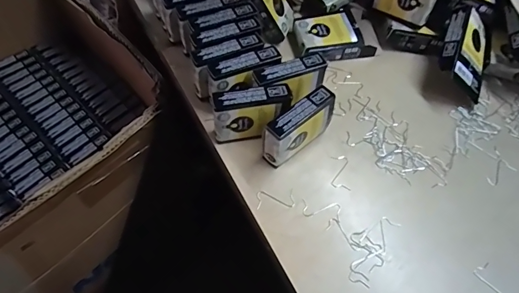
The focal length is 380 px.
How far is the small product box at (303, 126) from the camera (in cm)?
35.9
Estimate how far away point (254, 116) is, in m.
0.353
